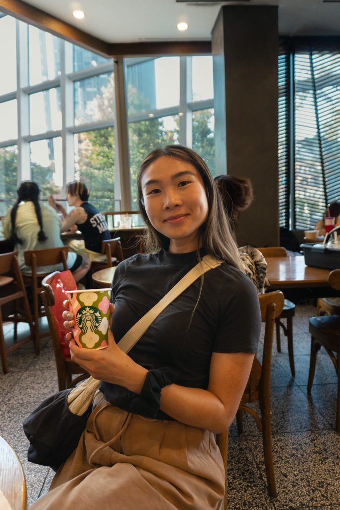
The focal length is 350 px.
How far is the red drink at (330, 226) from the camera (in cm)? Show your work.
Edge pixels: (326, 217), (327, 233)
Actual size ≈ 14.1 cm
Apparent size = √((327 - 326)² + (233 - 217)²) = 16 px
Distance from the camera = focal length × actual size / apparent size = 350 × 14.1 / 16 = 308.4 cm
